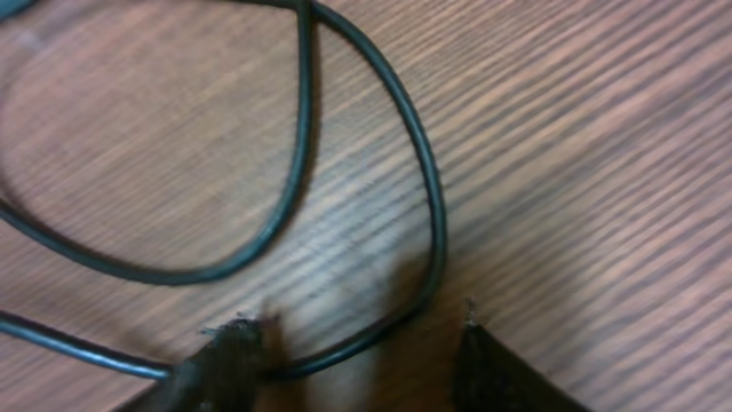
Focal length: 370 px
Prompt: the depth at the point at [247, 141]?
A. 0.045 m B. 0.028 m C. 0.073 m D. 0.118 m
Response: D. 0.118 m

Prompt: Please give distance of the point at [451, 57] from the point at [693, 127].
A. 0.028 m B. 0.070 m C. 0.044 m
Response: B. 0.070 m

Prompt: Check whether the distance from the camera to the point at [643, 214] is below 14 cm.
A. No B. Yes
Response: B. Yes

